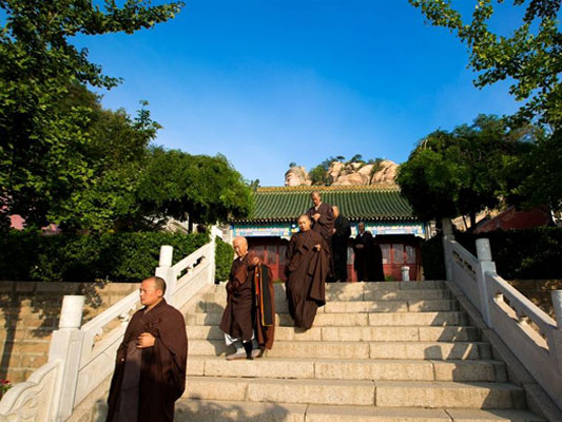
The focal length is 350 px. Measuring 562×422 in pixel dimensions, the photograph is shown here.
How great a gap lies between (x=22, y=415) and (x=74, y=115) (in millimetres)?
3655

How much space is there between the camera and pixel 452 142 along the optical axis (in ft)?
24.0

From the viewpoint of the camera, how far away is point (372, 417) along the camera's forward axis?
318cm

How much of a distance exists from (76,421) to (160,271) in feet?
7.83

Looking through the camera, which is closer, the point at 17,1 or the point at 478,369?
the point at 478,369

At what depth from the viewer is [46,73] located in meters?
4.99

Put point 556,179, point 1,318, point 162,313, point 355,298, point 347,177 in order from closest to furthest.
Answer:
point 162,313 → point 556,179 → point 355,298 → point 1,318 → point 347,177

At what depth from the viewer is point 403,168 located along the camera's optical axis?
754 cm

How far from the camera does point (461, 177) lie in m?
6.70

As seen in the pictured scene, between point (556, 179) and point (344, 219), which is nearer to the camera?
point (556, 179)

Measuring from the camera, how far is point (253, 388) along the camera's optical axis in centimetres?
375

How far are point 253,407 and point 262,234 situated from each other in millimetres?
12481

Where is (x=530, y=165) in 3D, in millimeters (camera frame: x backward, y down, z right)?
(-4991, -666, 3638)

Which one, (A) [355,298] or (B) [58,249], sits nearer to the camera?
(A) [355,298]

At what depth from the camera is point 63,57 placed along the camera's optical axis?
5.01 m

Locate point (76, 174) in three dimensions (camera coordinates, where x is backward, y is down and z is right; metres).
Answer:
(-4.96, -0.51, -2.85)

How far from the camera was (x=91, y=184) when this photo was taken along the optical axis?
5.37 meters

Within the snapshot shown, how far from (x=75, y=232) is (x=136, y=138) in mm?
4404

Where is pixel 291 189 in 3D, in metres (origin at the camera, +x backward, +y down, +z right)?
(-21.26, -1.31, 0.66)

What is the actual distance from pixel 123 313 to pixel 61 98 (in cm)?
323

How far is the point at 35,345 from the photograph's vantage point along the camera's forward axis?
22.9ft

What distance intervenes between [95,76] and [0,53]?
138 cm

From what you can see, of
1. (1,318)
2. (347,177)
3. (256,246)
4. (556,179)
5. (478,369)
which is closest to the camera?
(478,369)
